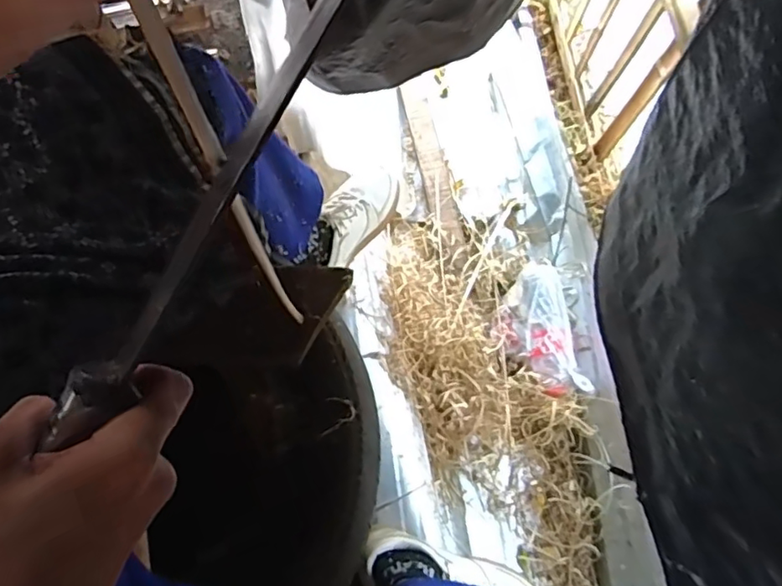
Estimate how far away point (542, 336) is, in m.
0.978
